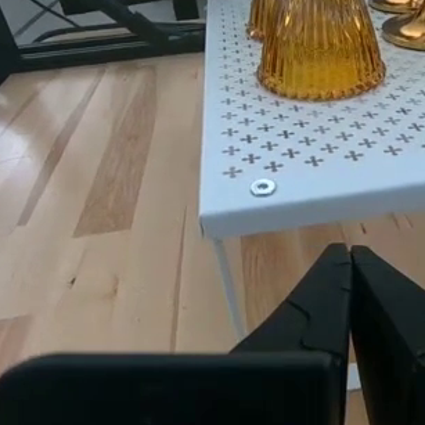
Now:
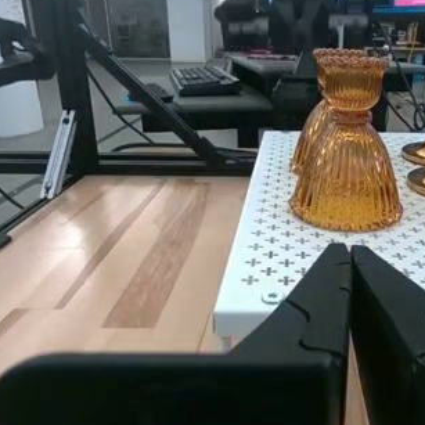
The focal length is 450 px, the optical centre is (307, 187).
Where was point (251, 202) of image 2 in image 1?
[212, 81]
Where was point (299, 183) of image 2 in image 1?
[265, 50]
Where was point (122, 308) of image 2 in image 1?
[91, 213]
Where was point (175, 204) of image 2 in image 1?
[121, 93]
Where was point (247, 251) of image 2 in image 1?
[220, 138]
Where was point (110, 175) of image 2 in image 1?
[39, 70]
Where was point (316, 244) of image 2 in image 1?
[297, 119]
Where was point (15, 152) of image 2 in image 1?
out of view
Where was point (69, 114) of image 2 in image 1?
out of view
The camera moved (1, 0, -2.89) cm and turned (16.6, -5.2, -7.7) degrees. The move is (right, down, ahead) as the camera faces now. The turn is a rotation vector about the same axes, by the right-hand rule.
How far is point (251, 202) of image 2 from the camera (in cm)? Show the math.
In image 1: (212, 81)
Lens distortion: small
Without the rotation = (212, 81) rotated by (-16.6, 5.2, 7.7) degrees = (262, 205)
Disparity in x = 262 − 251 = 11 px
Pixels from centre = 262 − 307 = -45 px
Depth = (focal length × move right − pixels from centre × move ahead) / disparity = (450 × 1 − (-45) × (-2.89)) / 11 = (450 − 130.05) / 11 = 319.95 / 11 = 29.1 cm
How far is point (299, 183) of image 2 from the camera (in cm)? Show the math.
In image 1: (265, 50)
Lens distortion: small
Without the rotation = (265, 50) rotated by (-16.6, 5.2, 7.7) degrees = (316, 183)
Disparity in x = 316 − 299 = 17 px
Pixels from centre = 316 − 307 = 9 px
Depth = (focal length × move right − pixels from centre × move ahead) / disparity = (450 × 1 − 9 × (-2.89)) / 17 = (450 − (-26.01)) / 17 = 476.01 / 17 = 28.0 cm
